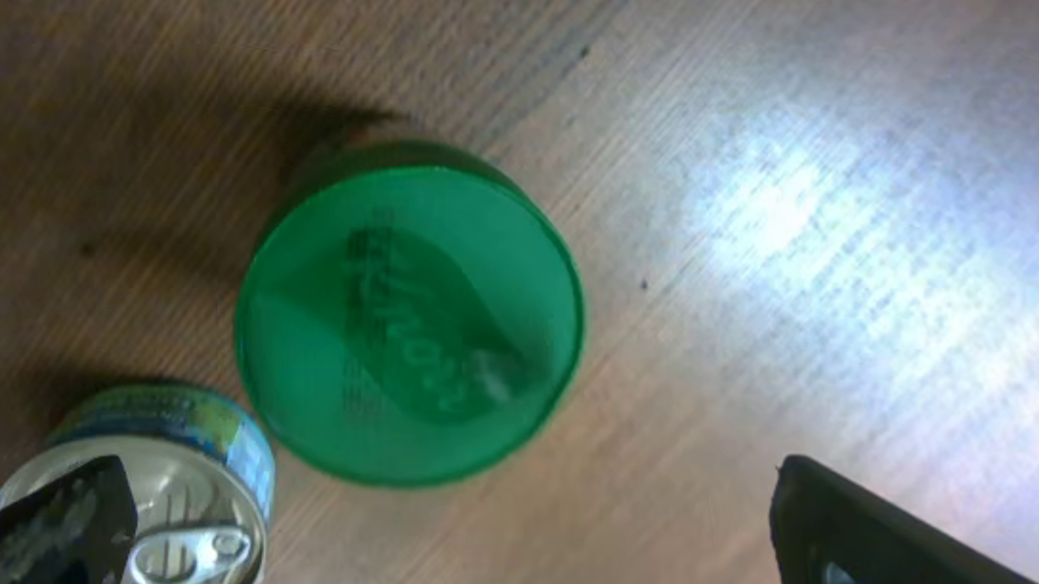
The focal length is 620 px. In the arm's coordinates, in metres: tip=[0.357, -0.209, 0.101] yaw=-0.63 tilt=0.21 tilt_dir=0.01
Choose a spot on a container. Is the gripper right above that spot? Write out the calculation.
Container: at (413, 310)
Spot straight below the gripper: (433, 400)
Offset right in the image ≈ -0.004 m
Offset up in the image ≈ 0.018 m
Image right, in the arm's axes = (cos(yaw), sin(yaw)) = (cos(-0.63), sin(-0.63)) = (0.808, -0.589)
Image up, in the arm's axes = (-sin(yaw), cos(yaw)) = (0.589, 0.808)
Move = offset right × image right + offset up × image up = -0.004 × (0.808, -0.589) + 0.018 × (0.589, 0.808) = (0.007, 0.017) m
Goal = tip + move = (0.357, -0.209) + (0.007, 0.017) = (0.364, -0.192) m
Length of the move = √(0.007² + 0.017²) = 0.018 m
Lined up (within 0.02 m)? 0.018 < 0.02, so yes
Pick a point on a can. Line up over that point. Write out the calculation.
Can: at (188, 443)
Spot straight below the gripper: (433, 400)
Offset right in the image ≈ -0.063 m
Offset up in the image ≈ -0.039 m
Image right, in the arm's axes = (cos(yaw), sin(yaw)) = (cos(-0.63), sin(-0.63)) = (0.808, -0.589)
Image up, in the arm's axes = (-sin(yaw), cos(yaw)) = (0.589, 0.808)
Move = offset right × image right + offset up × image up = -0.063 × (0.808, -0.589) + (-0.039) × (0.589, 0.808) = (-0.074, 0.006) m
Goal = tip + move = (0.357, -0.209) + (-0.074, 0.006) = (0.283, -0.203) m
Length of the move = √((-0.074)² + 0.006²) = 0.074 m
Lined up already (within 0.02 m)? 0.074 ≥ 0.02, so no
